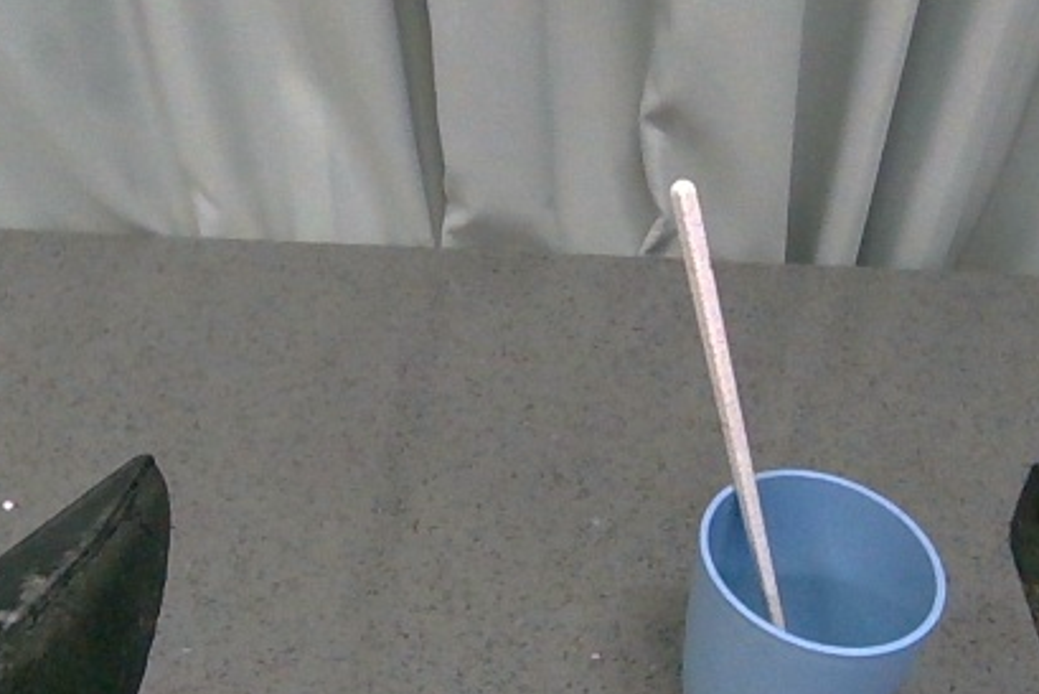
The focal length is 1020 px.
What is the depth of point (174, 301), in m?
0.624
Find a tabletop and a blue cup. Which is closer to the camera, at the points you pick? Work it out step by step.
Tabletop: pixel (313, 397), depth ~ 55.5 cm
Blue cup: pixel (793, 687), depth ~ 31.9 cm
Comparison: 31.9 < 55.5
Closer: blue cup
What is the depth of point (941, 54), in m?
0.624
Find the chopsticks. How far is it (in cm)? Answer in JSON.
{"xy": [722, 387], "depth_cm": 31.5}
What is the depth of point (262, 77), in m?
0.610
